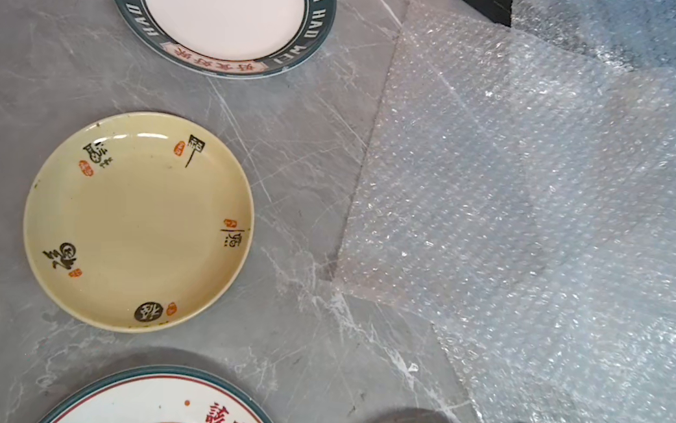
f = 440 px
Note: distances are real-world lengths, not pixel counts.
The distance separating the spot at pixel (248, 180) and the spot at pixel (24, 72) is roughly 19.2 cm.
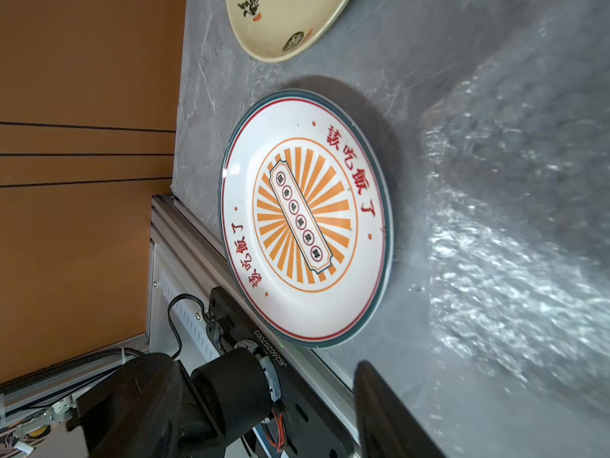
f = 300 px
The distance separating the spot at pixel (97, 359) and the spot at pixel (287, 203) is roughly 49.1 cm.
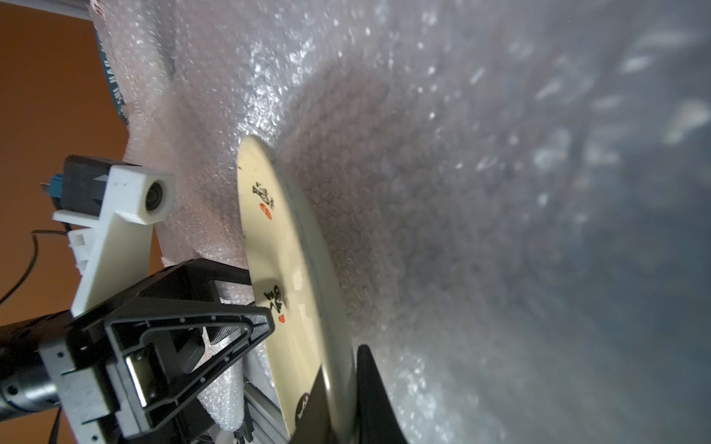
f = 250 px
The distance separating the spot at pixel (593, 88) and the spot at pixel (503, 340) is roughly 8.6 cm.
